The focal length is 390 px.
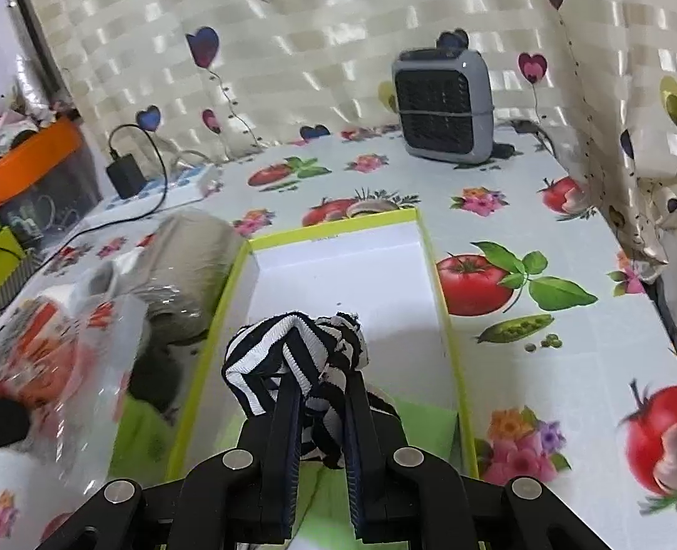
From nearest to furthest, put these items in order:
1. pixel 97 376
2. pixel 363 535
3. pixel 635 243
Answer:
pixel 363 535 < pixel 97 376 < pixel 635 243

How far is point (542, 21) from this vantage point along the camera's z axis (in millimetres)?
394

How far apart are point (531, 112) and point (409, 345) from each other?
0.464 m

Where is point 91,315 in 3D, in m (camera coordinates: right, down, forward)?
(-0.100, 0.016, 0.132)

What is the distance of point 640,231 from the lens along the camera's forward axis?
43.7 cm

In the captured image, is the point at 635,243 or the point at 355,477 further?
the point at 635,243

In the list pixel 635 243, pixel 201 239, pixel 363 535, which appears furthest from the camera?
pixel 635 243

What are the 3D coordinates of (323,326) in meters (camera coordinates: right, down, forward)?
(-0.005, 0.016, 0.120)

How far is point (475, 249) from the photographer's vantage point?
0.304m

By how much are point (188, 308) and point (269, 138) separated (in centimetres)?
42.4

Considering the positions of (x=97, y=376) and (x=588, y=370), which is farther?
(x=588, y=370)

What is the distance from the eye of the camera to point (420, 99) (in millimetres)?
395

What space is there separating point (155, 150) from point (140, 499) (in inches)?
26.90

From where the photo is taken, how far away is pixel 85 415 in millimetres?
110

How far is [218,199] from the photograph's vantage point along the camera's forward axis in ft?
1.683

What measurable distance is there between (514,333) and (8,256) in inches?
30.75

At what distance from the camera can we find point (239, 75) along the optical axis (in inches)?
20.26

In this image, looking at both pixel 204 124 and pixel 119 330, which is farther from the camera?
pixel 204 124

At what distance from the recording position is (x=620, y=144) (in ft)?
1.229

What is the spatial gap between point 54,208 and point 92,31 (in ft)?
1.173

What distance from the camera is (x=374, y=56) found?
487mm

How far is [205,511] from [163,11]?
0.644 meters

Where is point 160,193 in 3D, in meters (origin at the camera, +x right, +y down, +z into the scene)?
(-0.271, -0.127, 0.538)
